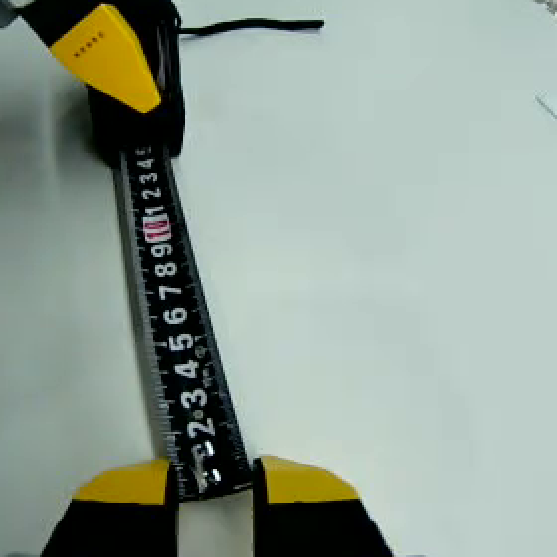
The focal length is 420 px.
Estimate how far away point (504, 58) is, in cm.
34.1
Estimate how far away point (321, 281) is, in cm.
16.8
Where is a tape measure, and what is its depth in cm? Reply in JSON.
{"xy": [195, 412], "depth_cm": 12.2}
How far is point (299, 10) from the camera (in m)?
0.334
